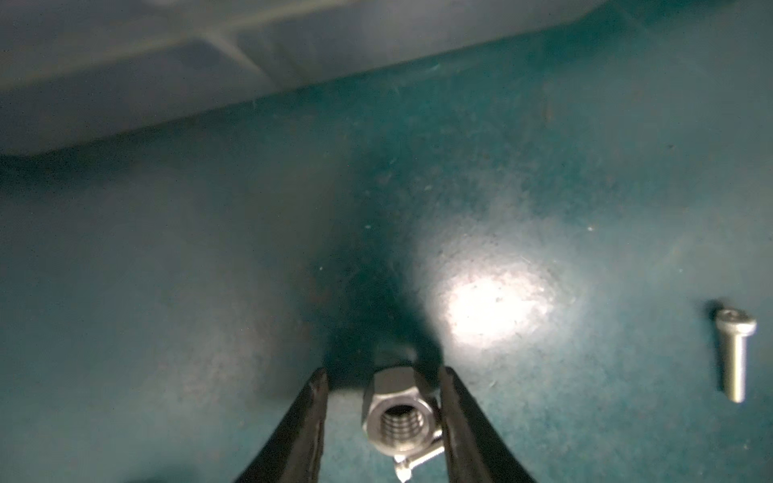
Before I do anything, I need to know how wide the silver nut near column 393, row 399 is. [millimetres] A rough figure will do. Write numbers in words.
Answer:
twenty-four millimetres
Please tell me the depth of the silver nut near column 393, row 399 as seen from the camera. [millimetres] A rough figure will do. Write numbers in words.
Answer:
eighty-seven millimetres
